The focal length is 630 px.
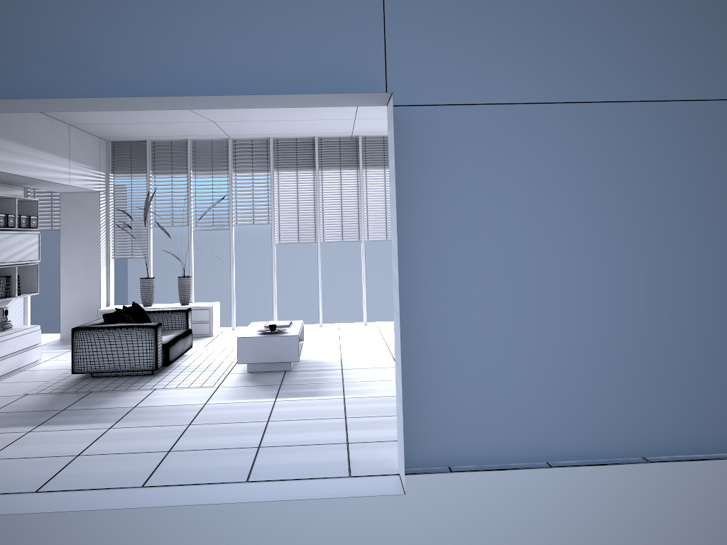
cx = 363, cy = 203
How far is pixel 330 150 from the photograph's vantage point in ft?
33.5

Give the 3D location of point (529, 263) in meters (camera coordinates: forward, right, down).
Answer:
(3.89, 1.04, 0.38)

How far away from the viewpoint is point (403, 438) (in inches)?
135

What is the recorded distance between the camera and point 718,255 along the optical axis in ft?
13.0

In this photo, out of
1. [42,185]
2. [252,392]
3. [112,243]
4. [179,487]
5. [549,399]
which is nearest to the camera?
[179,487]

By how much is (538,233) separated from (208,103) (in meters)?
2.16

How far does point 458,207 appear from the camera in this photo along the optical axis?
12.8 ft

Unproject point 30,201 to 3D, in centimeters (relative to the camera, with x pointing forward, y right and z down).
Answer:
(825, -440, -1)

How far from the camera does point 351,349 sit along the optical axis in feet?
25.8

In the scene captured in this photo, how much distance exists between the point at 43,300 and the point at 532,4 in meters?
16.9

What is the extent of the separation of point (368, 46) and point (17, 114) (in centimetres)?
510

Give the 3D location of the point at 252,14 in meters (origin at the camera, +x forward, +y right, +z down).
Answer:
(3.89, -0.69, -1.17)

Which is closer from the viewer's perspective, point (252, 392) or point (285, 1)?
point (285, 1)

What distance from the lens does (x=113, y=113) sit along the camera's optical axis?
7.87 m

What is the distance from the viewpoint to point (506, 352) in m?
3.85

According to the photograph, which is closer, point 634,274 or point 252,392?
point 634,274

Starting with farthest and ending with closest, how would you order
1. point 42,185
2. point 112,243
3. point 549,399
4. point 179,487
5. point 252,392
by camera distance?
point 112,243 → point 42,185 → point 252,392 → point 549,399 → point 179,487

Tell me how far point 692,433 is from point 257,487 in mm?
2674

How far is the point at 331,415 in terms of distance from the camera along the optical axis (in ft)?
16.3

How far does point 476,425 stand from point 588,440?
703 millimetres

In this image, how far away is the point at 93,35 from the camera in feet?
12.6

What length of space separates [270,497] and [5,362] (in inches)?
187
